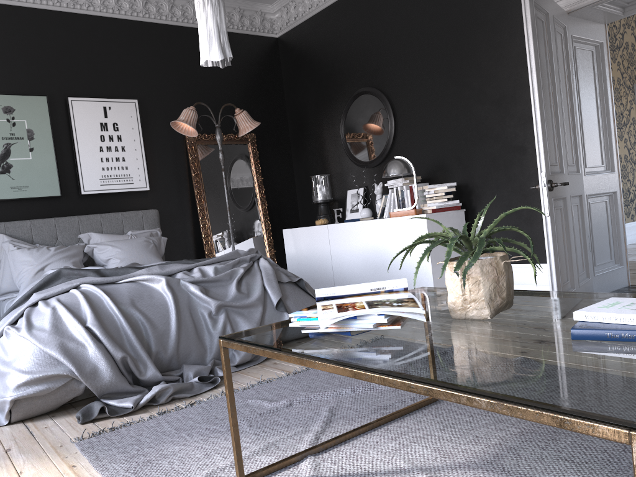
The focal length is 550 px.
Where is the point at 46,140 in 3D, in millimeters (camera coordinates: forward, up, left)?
(5792, 1145, 2858)

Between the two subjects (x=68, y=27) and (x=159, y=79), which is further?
(x=159, y=79)

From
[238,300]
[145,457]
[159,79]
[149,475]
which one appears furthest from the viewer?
[159,79]

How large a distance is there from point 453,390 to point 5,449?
8.34 ft

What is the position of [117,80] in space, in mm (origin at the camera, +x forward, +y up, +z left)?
(6300, 1934, 2299)

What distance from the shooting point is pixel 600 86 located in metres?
4.86

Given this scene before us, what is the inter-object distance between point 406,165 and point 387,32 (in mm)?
1723

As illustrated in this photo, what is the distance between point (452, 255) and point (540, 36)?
2.09m

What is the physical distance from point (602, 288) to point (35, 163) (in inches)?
220

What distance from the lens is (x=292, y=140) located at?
25.1ft

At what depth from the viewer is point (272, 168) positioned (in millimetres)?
7519

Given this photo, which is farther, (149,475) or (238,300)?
(238,300)

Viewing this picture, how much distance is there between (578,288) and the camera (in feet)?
13.7

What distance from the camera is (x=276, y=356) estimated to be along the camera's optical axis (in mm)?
1695

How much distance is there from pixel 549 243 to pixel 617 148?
1868 mm

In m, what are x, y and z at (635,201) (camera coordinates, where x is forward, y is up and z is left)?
(8.86, 0.77, -5.10)

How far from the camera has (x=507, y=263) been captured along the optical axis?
5.80ft

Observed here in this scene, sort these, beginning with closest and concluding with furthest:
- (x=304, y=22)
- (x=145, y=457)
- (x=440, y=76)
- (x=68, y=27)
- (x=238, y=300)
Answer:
1. (x=145, y=457)
2. (x=238, y=300)
3. (x=440, y=76)
4. (x=68, y=27)
5. (x=304, y=22)

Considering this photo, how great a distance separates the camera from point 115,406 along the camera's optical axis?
315cm

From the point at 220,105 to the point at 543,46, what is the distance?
4.29m

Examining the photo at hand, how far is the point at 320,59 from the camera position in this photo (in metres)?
6.96

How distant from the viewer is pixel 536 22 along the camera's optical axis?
3.77 metres

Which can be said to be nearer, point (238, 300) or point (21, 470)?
point (21, 470)
